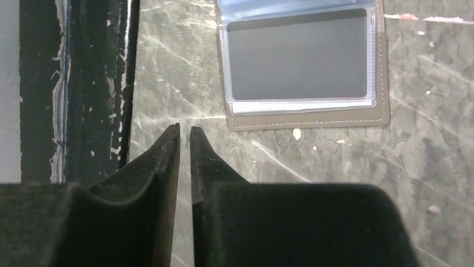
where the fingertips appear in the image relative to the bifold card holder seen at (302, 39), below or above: Below.
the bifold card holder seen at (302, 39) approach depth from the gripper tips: 8.1 centimeters.
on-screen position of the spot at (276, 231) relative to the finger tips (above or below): Below.
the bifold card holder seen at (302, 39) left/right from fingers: Right 7.7 centimeters.
